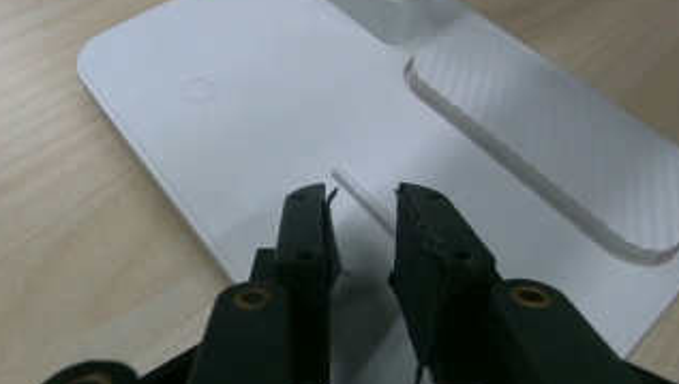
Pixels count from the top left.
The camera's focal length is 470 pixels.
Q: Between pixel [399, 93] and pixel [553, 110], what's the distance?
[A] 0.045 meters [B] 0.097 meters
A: [A] 0.045 meters
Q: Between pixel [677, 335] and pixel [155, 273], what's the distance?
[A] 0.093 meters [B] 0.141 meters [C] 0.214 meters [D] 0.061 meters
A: [B] 0.141 meters
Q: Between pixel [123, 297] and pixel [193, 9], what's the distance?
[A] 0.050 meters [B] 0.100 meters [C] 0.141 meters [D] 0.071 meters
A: [B] 0.100 meters
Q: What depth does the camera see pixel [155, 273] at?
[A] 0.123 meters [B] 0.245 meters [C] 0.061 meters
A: [A] 0.123 meters
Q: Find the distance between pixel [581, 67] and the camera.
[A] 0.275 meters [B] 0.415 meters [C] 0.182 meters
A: [C] 0.182 meters
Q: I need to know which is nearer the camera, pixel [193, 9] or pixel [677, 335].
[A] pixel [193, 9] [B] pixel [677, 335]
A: [B] pixel [677, 335]
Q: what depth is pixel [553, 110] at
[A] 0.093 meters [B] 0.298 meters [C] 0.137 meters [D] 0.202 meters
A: [C] 0.137 meters
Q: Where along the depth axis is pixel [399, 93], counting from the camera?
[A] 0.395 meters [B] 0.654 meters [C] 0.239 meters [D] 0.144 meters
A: [D] 0.144 meters
